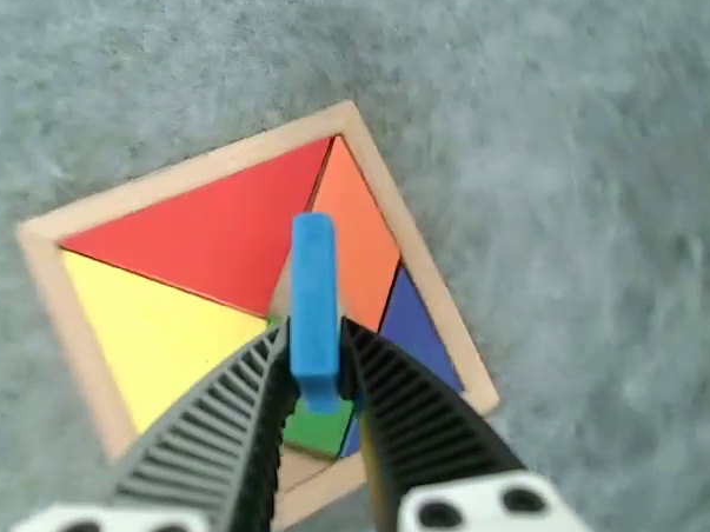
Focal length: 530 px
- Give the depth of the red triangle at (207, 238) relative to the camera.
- 17.6 centimeters
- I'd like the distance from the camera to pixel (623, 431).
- 20.0 centimeters
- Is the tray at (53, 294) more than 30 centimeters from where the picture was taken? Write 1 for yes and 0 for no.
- 0
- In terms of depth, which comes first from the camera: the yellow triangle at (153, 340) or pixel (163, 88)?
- The yellow triangle at (153, 340)
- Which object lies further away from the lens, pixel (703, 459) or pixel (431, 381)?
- Pixel (703, 459)
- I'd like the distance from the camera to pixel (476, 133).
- 21.3 centimeters
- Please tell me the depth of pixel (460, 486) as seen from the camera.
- 7.4 centimeters
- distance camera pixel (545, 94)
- 22.3 centimeters
